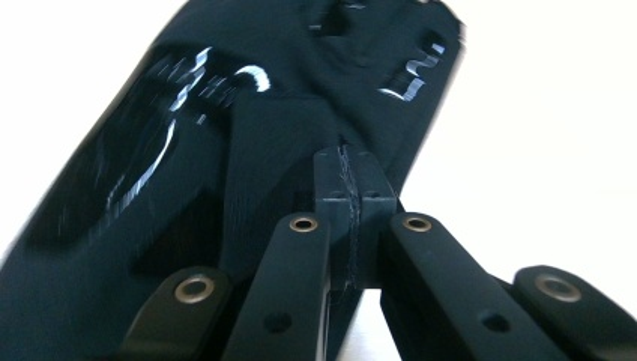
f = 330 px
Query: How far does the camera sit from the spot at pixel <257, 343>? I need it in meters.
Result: 0.05 meters
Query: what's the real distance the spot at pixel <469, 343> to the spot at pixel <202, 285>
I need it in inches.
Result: 2 inches
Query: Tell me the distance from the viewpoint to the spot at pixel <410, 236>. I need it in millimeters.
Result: 73 millimeters
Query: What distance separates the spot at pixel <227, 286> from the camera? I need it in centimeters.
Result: 6 centimeters
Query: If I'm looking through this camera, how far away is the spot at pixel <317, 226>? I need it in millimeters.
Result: 78 millimeters
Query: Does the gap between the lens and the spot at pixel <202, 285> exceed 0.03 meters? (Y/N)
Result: Y
